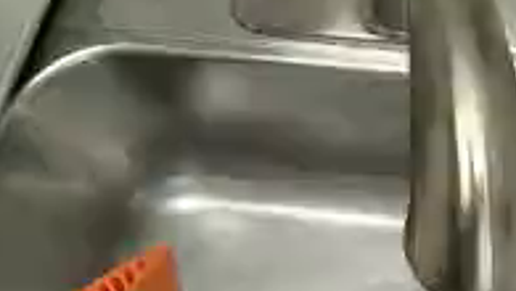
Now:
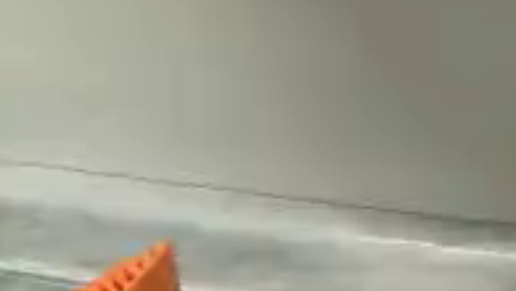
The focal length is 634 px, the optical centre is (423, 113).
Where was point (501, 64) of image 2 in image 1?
out of view
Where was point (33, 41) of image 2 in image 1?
out of view
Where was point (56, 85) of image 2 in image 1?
out of view
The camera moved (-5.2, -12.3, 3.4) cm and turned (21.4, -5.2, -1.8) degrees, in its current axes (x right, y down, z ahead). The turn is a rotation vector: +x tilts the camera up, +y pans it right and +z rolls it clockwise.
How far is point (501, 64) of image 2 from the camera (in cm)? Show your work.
Same point in image 1: out of view, so can't triangulate
Depth ≈ 34.2 cm
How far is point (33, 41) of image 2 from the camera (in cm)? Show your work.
Same point in image 1: out of view, so can't triangulate
Depth ≈ 39.5 cm
